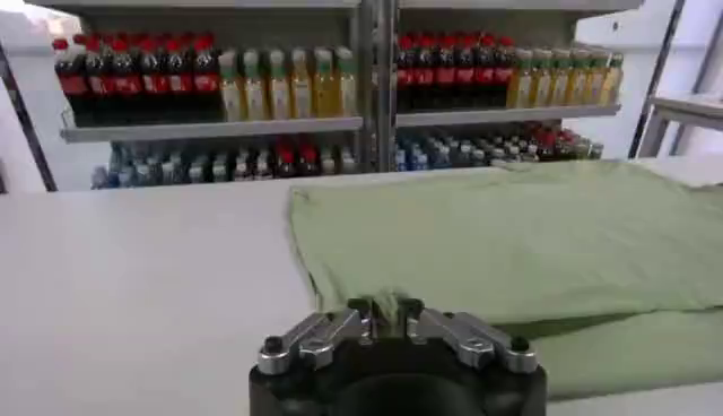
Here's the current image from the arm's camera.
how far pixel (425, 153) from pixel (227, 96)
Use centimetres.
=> 73.1
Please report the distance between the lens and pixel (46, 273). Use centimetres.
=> 32.7
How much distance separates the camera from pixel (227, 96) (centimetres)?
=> 113.6
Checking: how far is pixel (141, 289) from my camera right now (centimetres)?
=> 30.7
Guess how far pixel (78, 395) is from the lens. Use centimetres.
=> 21.7
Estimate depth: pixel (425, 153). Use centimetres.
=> 143.7
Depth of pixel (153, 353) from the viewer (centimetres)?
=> 24.7
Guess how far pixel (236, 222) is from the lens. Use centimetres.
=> 41.9
